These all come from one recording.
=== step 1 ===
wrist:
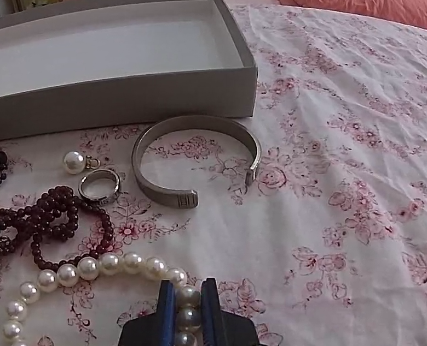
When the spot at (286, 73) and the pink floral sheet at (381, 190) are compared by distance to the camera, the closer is the pink floral sheet at (381, 190).
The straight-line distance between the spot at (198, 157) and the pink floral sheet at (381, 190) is 10.0 centimetres.
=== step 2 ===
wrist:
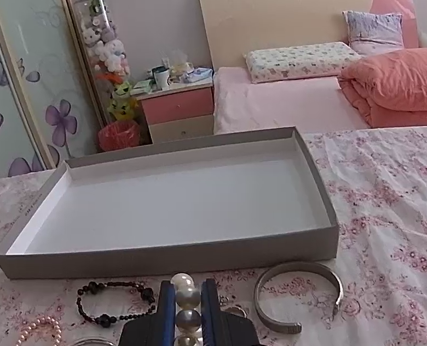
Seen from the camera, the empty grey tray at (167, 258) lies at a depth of 26.0 centimetres.
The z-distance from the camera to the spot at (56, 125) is 175.5 centimetres.
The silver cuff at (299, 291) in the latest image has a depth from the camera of 23.6 centimetres.
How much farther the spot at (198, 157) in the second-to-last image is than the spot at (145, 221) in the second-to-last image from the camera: 3.1 centimetres.
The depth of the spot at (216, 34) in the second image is 204.6 centimetres.
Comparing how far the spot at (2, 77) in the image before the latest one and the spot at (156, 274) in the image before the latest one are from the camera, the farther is the spot at (2, 77) in the image before the latest one.
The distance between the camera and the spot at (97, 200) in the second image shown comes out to 39.7 centimetres.
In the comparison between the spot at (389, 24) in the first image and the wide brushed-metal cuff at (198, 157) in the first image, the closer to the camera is the wide brushed-metal cuff at (198, 157) in the first image.
